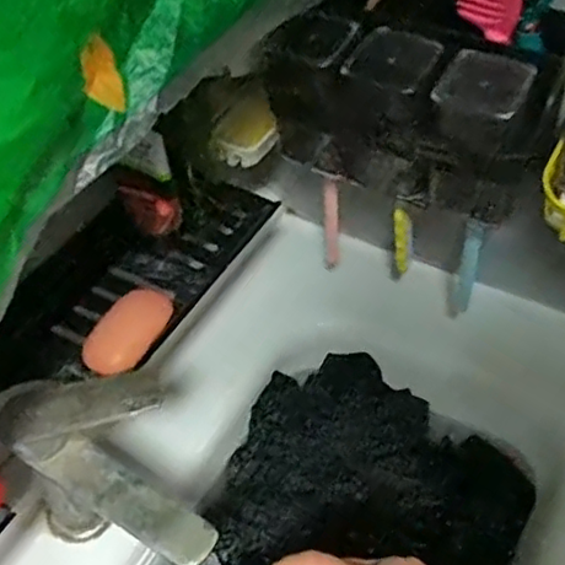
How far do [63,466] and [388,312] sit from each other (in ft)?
1.269

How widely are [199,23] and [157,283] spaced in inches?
11.04

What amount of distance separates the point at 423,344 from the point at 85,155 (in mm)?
482

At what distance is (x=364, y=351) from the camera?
31.81 inches

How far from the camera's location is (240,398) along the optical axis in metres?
0.783

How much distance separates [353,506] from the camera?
0.751 m

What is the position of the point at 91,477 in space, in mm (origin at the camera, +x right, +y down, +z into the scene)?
(-136, 140, 555)

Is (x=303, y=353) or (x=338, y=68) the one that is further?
(x=303, y=353)

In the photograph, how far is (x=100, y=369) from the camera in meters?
0.609

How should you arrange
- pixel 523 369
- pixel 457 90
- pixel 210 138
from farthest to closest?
pixel 523 369 → pixel 210 138 → pixel 457 90

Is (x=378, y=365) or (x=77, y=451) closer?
(x=77, y=451)

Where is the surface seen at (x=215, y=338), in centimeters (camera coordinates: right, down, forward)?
(-6.9, 5.9, 80.5)

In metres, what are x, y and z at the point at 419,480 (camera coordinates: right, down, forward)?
(0.140, 0.202, 0.758)

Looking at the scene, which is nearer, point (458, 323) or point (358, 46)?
point (358, 46)

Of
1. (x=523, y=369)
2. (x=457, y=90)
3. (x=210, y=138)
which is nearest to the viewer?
(x=457, y=90)

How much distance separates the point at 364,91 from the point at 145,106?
0.198 m

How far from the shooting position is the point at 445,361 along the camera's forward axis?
791mm

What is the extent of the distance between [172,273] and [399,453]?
30.1 centimetres

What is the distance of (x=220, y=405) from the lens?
2.535ft

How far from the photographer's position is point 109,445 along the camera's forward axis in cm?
71.5

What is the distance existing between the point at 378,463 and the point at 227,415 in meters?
0.162

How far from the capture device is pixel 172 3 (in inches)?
16.72

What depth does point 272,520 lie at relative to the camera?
0.732m
